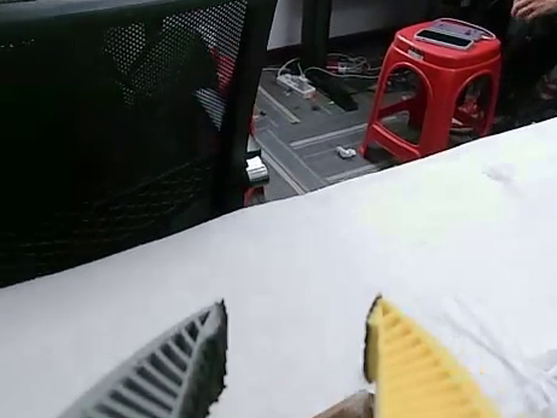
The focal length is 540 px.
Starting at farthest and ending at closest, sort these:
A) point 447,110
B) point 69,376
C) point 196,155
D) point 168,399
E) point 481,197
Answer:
point 447,110 > point 196,155 > point 481,197 > point 69,376 > point 168,399

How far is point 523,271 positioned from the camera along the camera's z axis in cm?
39.2

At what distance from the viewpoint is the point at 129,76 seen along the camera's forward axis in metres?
0.476

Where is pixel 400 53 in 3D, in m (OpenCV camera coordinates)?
(0.320, -0.408, 1.436)

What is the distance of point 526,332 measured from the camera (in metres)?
0.353

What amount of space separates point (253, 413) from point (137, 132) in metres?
0.310

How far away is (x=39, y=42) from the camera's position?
0.412 metres

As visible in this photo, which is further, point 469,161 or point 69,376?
point 469,161

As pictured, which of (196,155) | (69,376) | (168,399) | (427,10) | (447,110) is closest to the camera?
(168,399)

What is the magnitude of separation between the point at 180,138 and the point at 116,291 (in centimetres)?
22.2

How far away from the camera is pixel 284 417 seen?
312 mm

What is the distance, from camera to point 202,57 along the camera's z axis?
1.628 feet

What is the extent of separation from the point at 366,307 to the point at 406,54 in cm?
118.1

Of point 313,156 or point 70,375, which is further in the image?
point 313,156

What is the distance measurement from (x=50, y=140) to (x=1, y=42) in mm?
110

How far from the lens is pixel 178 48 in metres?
0.476

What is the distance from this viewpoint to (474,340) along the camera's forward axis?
0.350 m

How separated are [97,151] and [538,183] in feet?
1.302

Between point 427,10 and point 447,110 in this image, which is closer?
point 447,110

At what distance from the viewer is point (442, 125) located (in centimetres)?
145.4

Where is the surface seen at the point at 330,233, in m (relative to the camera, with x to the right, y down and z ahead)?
(0.040, 0.019, 0.416)

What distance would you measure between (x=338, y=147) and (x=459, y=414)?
158.8 centimetres

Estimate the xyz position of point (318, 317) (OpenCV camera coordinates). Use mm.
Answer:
(26, 71, 361)
